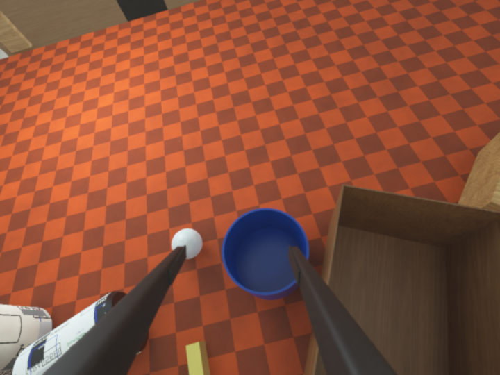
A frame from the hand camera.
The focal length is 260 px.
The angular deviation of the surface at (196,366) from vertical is 90°.
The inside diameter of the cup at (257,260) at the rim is 9.0 centimetres.
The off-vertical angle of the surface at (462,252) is 0°.
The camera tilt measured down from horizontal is 61°.
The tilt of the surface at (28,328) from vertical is 0°.
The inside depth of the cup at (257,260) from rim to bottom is 6.1 centimetres.
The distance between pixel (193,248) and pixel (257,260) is 8.5 centimetres.
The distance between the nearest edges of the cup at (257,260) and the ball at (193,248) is 4.4 centimetres.
